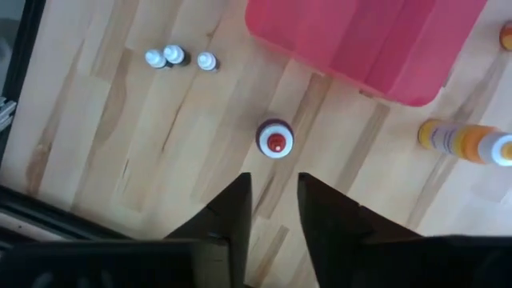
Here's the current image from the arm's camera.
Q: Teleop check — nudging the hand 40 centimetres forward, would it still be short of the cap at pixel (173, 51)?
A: no
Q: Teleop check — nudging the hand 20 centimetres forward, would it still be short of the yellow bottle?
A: no
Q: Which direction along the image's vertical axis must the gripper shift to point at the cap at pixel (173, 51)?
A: up
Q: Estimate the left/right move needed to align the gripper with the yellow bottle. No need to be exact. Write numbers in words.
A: eighteen centimetres to the right
